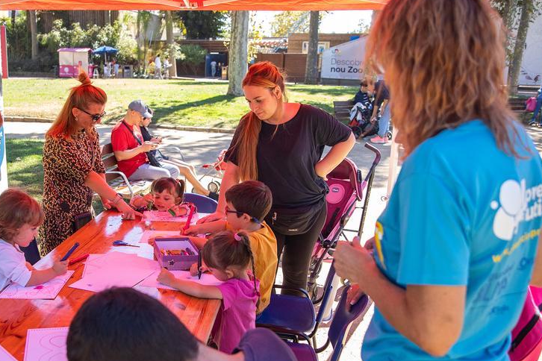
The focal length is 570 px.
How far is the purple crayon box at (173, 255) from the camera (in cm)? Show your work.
Endpoints: (154, 253), (199, 253)
Physical size ≈ 22.8 cm
Size in pixels = 199 − 154 = 45 px
Distance = focal length × physical size ÷ size in pixels = 570 × 22.8 ÷ 45 = 288.8 cm
